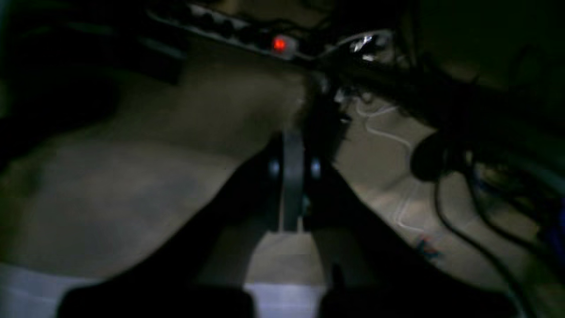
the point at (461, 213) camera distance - 11.9 inches
